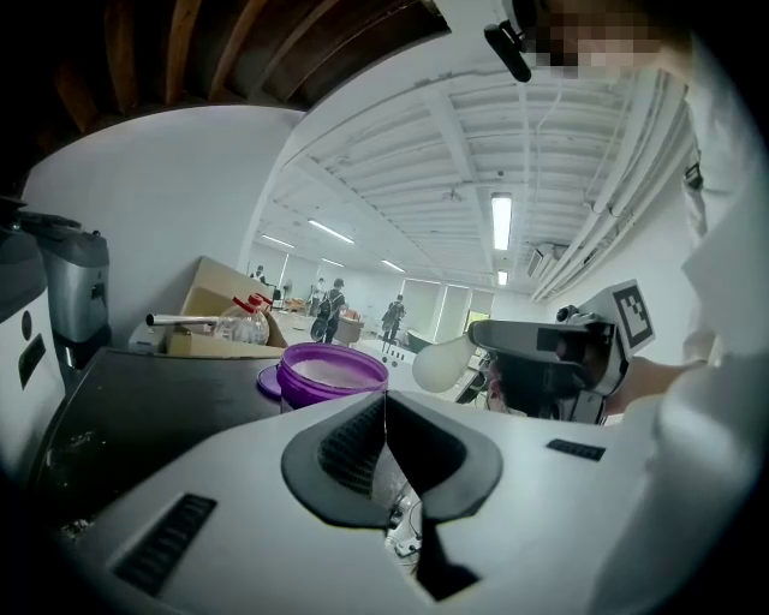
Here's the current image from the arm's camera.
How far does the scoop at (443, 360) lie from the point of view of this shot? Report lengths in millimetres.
167 mm.
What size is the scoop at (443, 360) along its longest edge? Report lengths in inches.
2.6 in.
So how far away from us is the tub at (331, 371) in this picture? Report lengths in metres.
0.319 m.
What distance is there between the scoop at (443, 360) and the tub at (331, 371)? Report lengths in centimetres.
22.8 cm.
